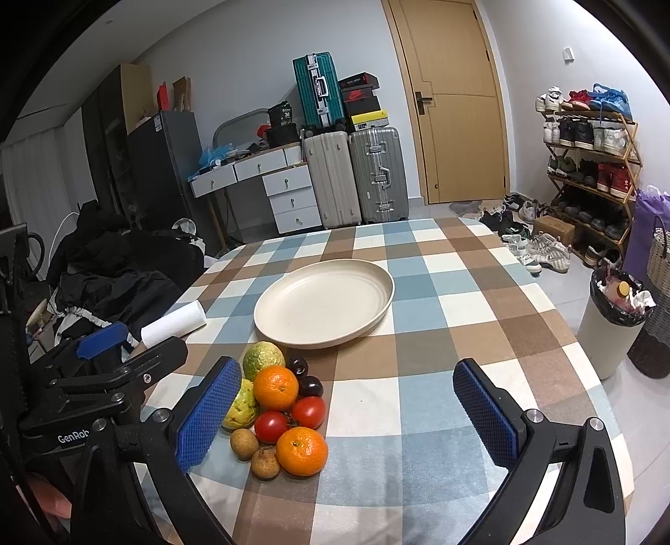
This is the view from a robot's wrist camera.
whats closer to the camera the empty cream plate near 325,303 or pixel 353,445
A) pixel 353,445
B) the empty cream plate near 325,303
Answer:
A
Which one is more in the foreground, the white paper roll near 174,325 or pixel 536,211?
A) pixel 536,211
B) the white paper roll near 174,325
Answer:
B
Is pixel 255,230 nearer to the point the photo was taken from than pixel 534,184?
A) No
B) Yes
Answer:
A
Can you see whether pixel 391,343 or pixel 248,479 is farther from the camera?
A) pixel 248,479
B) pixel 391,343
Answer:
B
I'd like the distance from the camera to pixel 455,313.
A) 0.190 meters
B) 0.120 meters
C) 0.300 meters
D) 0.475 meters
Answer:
C
